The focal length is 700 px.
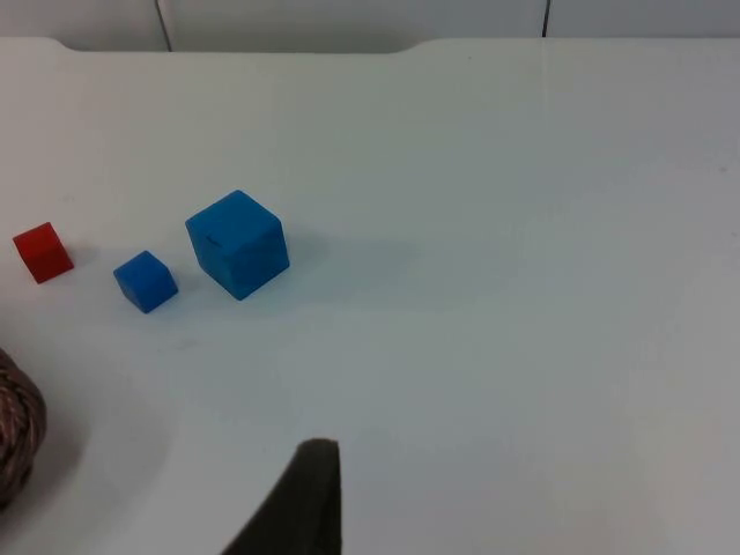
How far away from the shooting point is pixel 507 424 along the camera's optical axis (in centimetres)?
43.4

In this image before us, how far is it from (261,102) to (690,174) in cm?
38.7

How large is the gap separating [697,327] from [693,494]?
0.408 ft

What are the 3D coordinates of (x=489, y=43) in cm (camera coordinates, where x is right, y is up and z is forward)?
(12.3, 26.0, 72.4)

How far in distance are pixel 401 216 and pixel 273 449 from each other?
22.2 cm

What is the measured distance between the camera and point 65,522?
408mm

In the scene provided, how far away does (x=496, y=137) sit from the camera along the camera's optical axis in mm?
624

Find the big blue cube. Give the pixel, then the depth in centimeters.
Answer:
(238, 243), 48.2 centimeters

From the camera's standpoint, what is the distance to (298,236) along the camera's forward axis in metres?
0.554

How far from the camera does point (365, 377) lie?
0.463m

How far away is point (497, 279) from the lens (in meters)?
0.514

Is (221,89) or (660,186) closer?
(660,186)

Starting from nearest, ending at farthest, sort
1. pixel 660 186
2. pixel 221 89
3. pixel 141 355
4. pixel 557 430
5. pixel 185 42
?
pixel 557 430 < pixel 141 355 < pixel 660 186 < pixel 221 89 < pixel 185 42

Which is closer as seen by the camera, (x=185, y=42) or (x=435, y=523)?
(x=435, y=523)

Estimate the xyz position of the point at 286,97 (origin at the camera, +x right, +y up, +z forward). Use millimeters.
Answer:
(-79, 193, 680)

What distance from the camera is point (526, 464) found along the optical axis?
1.367 ft

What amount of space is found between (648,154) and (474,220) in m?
0.167

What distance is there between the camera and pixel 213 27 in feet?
2.463
